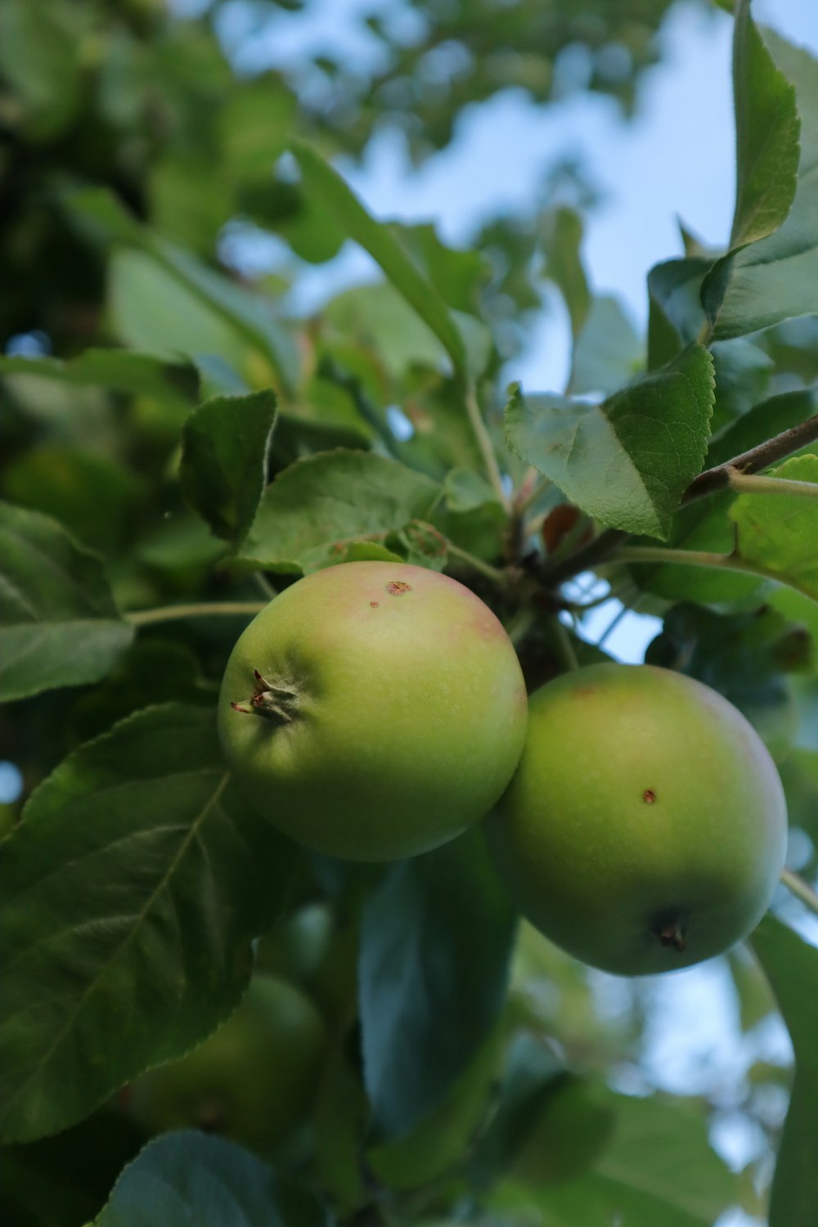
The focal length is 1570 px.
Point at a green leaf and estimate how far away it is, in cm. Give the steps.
Pixel: (430, 977)
Edges: (397, 1136), (460, 837)
Apparent size = √((460 - 397)² + (1136 - 837)²) = 306 px
Real size ≈ 5.9 cm
Distance = focal length · real size / apparent size = 1570 · 5.9 / 306 = 30.3 cm
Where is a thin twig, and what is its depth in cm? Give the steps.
Pixel: (195, 611)
Edges: (127, 617), (267, 605)
Apparent size = √((267 - 127)² + (617 - 605)²) = 141 px
Real size ≈ 2.6 cm
Distance = focal length · real size / apparent size = 1570 · 2.6 / 141 = 29.0 cm
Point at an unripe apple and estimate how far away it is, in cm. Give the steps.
Pixel: (640, 821)
Edges: (601, 664), (675, 968)
Apparent size = √((675 - 601)² + (968 - 664)²) = 313 px
Real size ≈ 4.9 cm
Distance = focal length · real size / apparent size = 1570 · 4.9 / 313 = 24.6 cm
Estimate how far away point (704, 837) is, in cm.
24.2
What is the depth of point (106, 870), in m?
0.264
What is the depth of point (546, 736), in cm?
25.1
